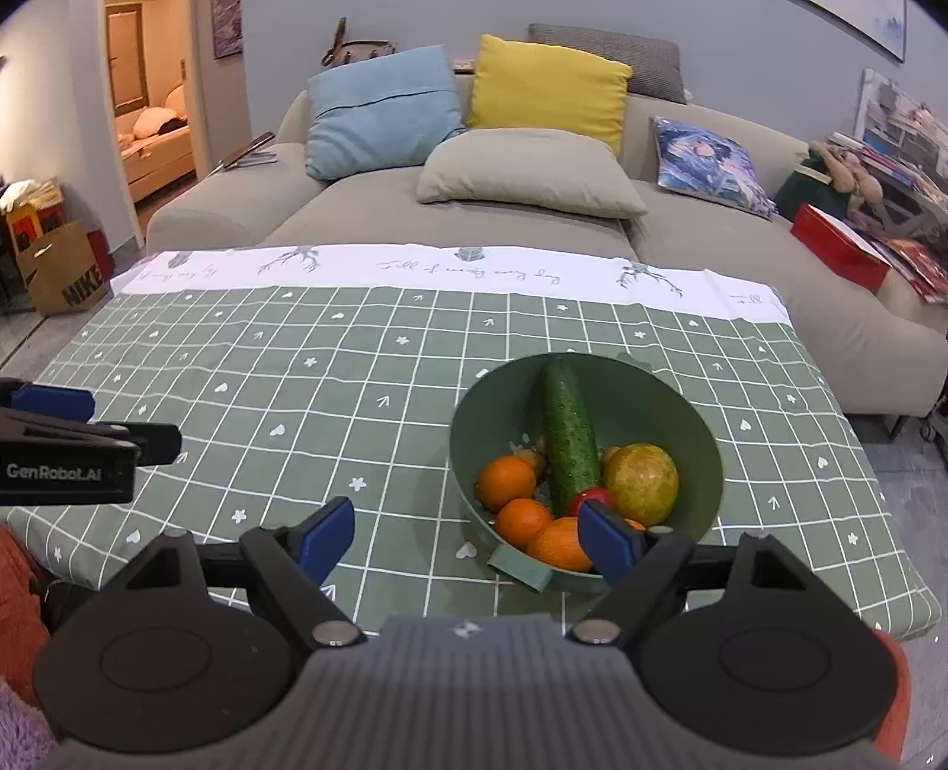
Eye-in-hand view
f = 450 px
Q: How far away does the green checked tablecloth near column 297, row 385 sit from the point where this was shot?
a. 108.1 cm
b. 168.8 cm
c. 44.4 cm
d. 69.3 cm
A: c
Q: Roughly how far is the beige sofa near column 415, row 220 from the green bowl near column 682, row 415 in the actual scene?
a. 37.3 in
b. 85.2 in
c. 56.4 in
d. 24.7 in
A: d
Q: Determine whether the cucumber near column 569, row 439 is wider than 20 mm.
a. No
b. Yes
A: b
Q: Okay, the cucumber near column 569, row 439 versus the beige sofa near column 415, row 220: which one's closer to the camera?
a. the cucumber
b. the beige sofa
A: a
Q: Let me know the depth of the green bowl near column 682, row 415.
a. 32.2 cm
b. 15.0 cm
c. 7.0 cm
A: a
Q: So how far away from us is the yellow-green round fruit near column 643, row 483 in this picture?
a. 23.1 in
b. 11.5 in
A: b
